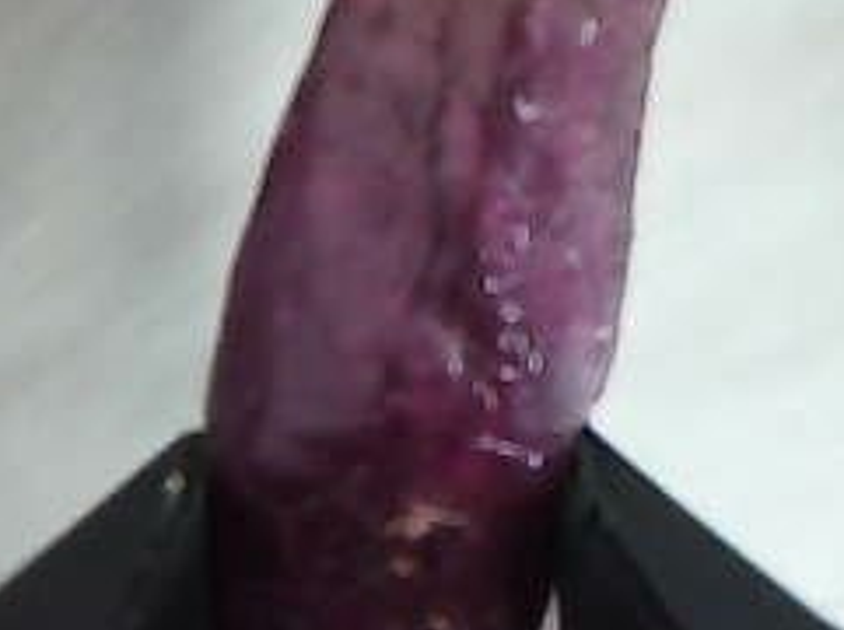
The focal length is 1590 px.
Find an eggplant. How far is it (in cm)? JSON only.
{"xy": [414, 348], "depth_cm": 10.9}
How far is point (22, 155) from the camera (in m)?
0.168
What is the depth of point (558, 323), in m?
0.112
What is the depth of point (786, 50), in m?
0.197
